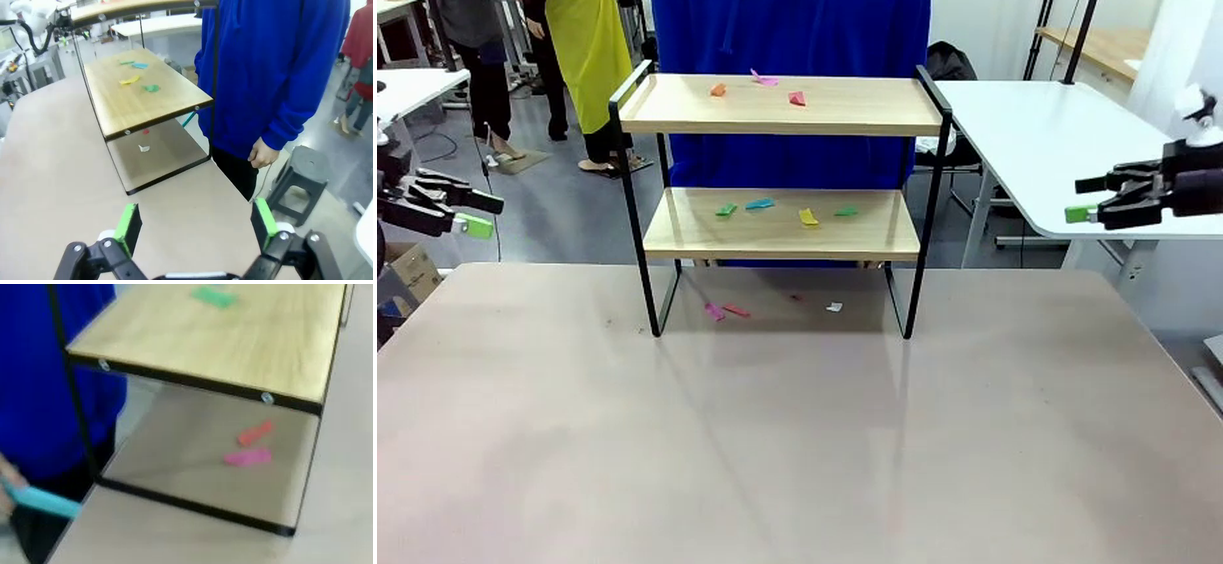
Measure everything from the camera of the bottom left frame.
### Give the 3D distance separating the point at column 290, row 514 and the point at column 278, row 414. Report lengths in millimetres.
Approximately 143 mm

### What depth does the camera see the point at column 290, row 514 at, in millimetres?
Approximately 417 mm

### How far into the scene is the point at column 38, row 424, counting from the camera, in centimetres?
Approximately 60.1 cm

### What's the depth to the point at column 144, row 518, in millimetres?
Approximately 423 mm

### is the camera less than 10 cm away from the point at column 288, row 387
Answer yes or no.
No

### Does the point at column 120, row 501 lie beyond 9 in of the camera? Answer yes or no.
Yes

